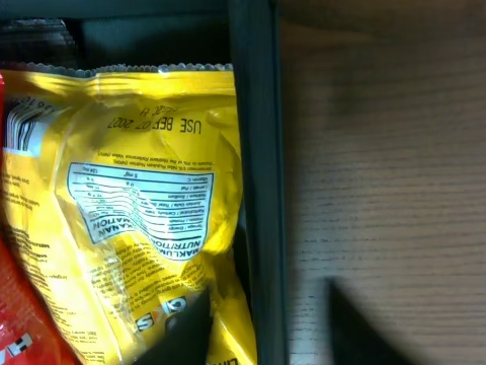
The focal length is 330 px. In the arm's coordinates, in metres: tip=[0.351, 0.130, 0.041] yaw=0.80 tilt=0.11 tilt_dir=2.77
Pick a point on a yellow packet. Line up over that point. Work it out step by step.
Yellow packet: pixel (119, 192)
Where the gripper would land: (272, 220)
Gap right in the picture ≈ -0.043 m
Gap up in the picture ≈ 0.030 m
Picture right, in the arm's axes = (cos(yaw), sin(yaw)) = (cos(0.80), sin(0.80)) = (0.697, 0.717)
Picture up, in the arm's axes = (-sin(yaw), cos(yaw)) = (-0.717, 0.697)
Move = gap right × picture right + gap up × picture up = -0.043 × (0.697, 0.717) + 0.030 × (-0.717, 0.697) = (-0.051, -0.010) m
Target = tip + move = (0.351, 0.130) + (-0.051, -0.010) = (0.300, 0.120) m
Distance to move = √((-0.051)² + (-0.010)²) = 0.052 m
Lined up before the move (within 0.02 m)? 0.052 ≥ 0.02, so no
